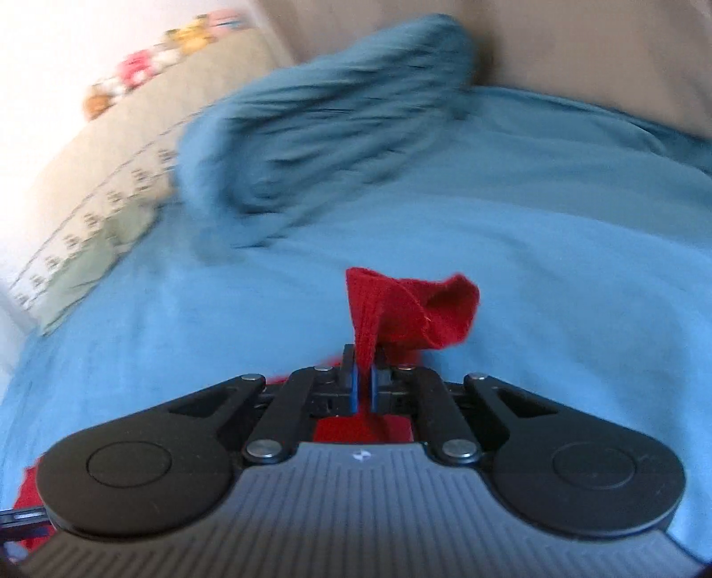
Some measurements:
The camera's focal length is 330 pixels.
Determine whether the surface at 487,227 is positioned farther from the camera than the surface at 148,62. Reply YES or NO.

NO

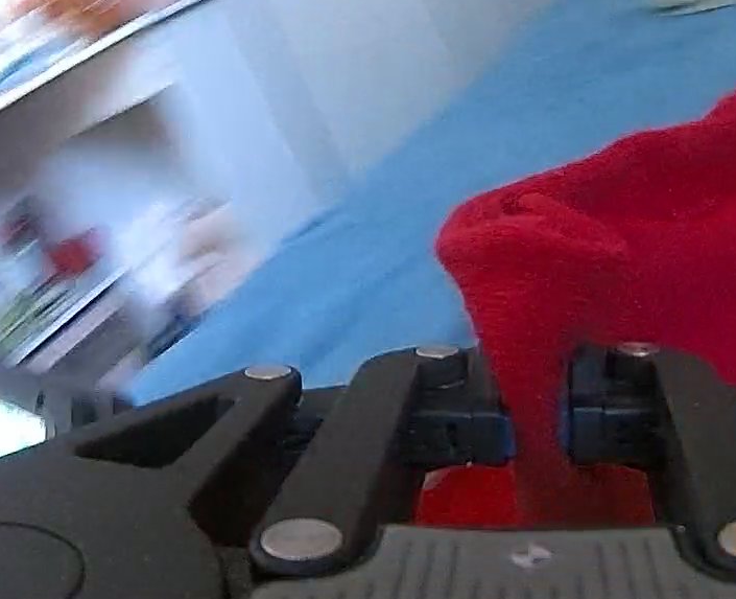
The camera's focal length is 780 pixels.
Determine whether the surface at 618,392 is positioned farther from the camera than the surface at 649,72. Reply YES or NO.

NO

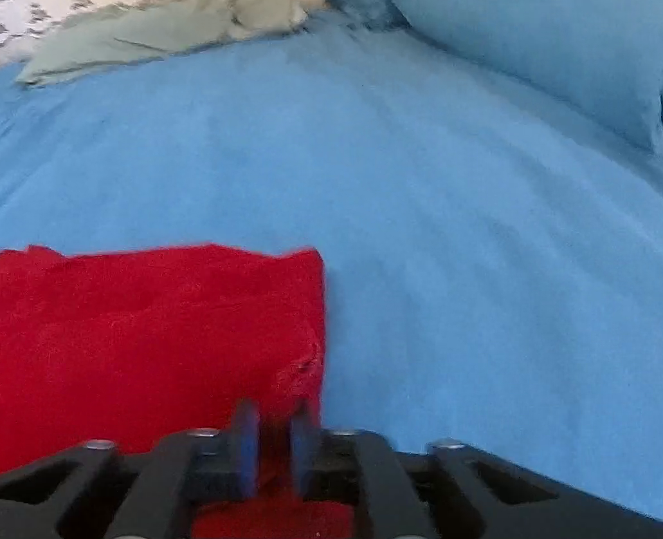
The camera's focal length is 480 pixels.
Determine whether the surface at 654,384 is positioned farther from the camera than the surface at 267,156. Reply YES or NO.

NO

